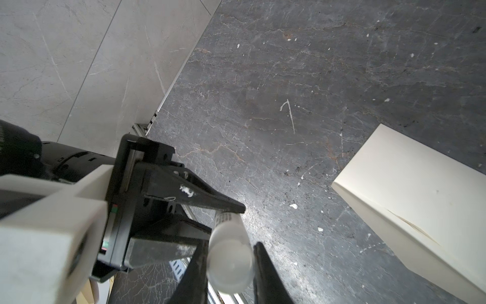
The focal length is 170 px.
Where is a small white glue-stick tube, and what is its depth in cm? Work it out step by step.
Position in the image: (230, 272)
Endpoints: (208, 251), (253, 253)
Size in the image = sqrt((253 - 208)^2 + (253 - 251)^2) = 45 px
Physical size: about 2.1 cm
Depth = focal length * physical size / size in the image = 170 * 2.1 / 45 = 7.9 cm
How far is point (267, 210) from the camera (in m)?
0.334
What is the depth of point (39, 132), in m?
0.475
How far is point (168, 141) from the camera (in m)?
0.517
